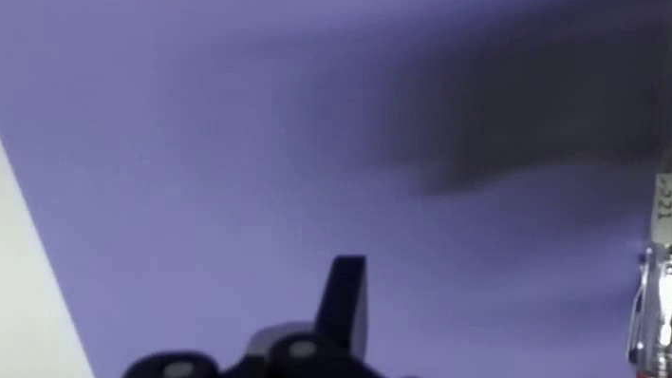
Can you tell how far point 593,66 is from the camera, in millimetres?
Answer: 195 millimetres.
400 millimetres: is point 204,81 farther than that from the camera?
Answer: No.
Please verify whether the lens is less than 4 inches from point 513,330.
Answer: No.
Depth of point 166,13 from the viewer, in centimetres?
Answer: 21 centimetres.
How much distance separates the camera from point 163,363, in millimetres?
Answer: 111 millimetres.
